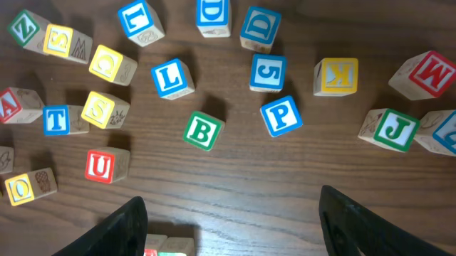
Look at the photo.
If the yellow cube at pixel (x=105, y=110) were nudged slightly rightward in the image, would it get farther sideways from the yellow-faced cube at pixel (x=336, y=70)? -> No
Viewed from the camera, which direction does the yellow-faced cube at pixel (x=336, y=70) move if it trades places with the yellow cube at pixel (x=105, y=110): right or left? -> Left
